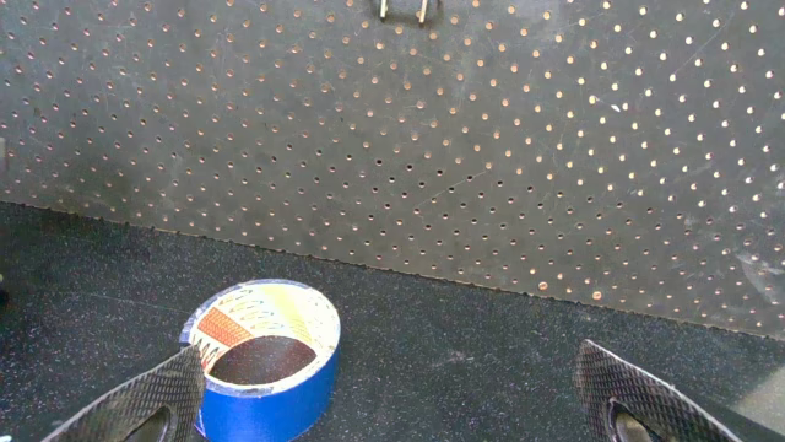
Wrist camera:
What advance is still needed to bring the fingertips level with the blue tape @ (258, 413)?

about 58 mm

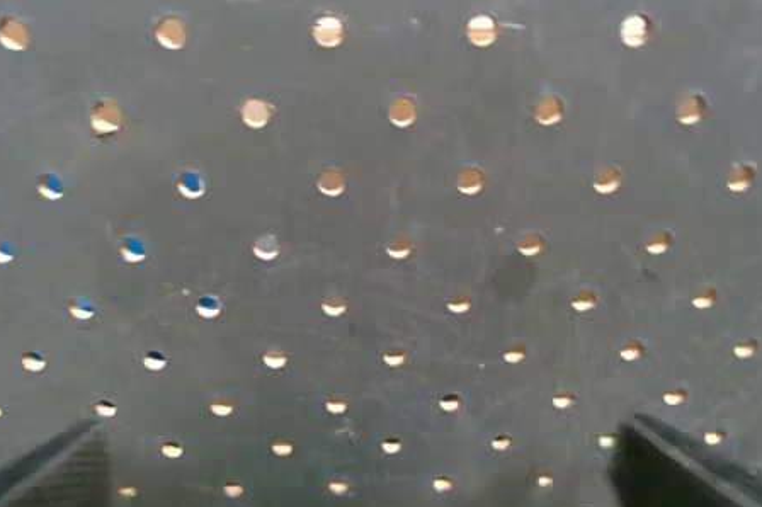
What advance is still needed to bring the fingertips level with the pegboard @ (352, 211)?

about 26 mm

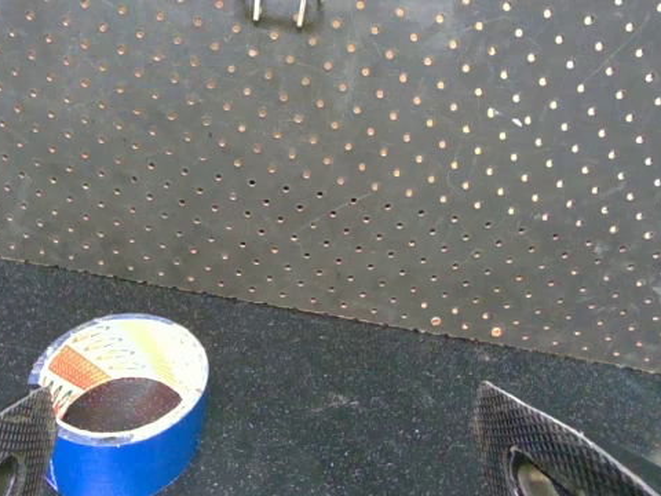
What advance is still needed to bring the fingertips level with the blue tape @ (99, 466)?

about 57 mm

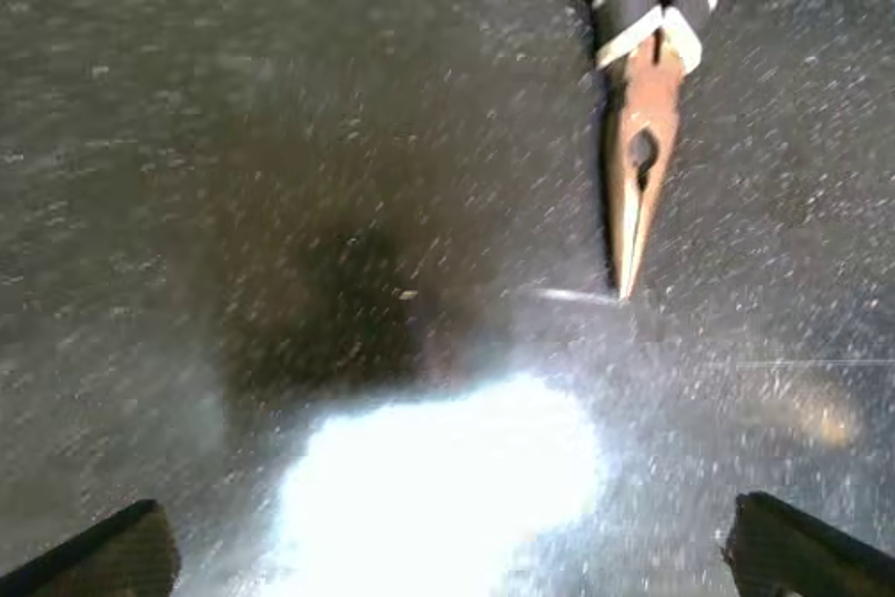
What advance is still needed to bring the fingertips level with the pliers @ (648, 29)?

about 118 mm

